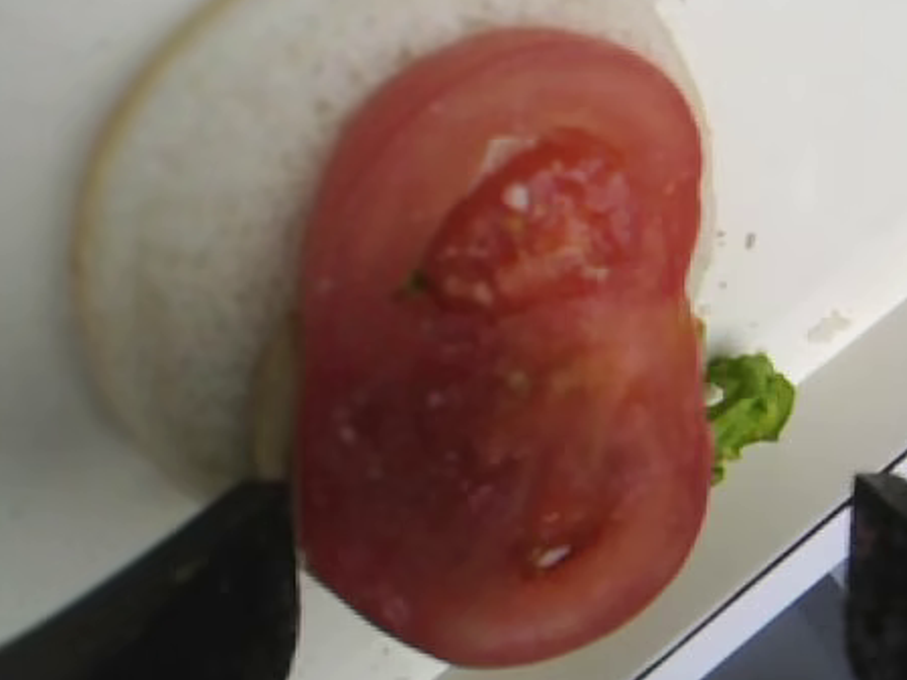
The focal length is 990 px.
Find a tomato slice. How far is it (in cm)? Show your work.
Location: (505, 456)
Edge pixels: (504, 31), (504, 664)
Span in the image = 664 - 31 = 633 px
Physical span ≈ 9.0 cm
Distance from the camera = focal length × physical span / span in the image = 990 × 9.0 / 633 = 14.1 cm
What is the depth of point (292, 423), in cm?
13.0
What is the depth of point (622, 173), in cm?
13.8
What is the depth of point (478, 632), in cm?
14.4
